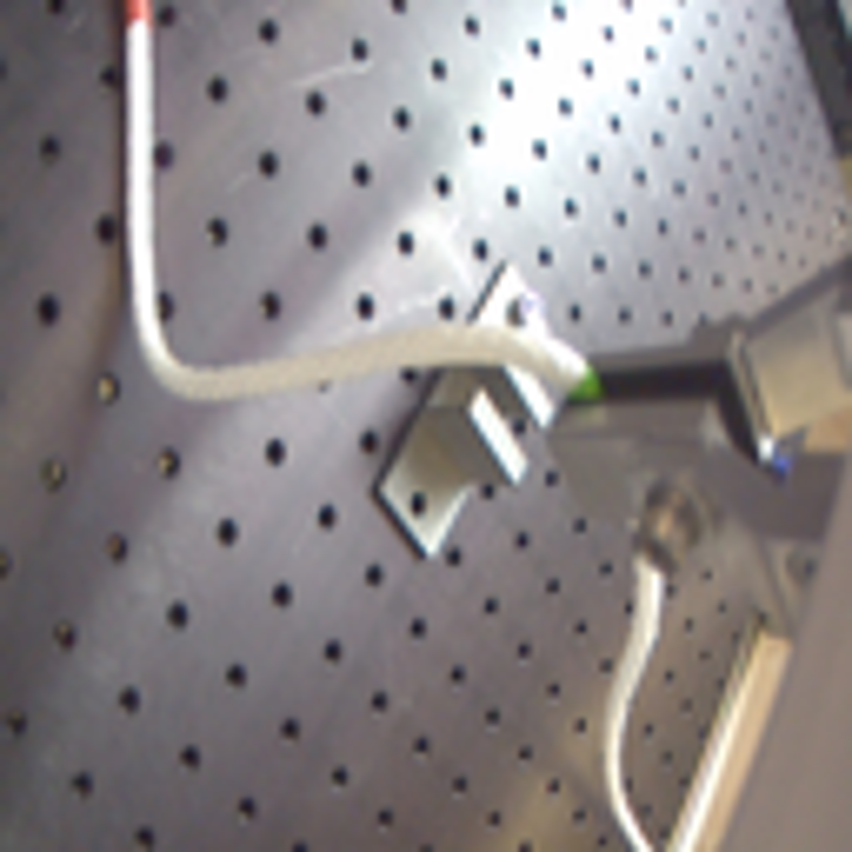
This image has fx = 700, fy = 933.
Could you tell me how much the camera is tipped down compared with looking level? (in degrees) about 55 deg
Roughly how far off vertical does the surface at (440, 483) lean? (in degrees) about 89 deg
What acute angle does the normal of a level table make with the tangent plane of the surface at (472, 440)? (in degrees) about 4 deg
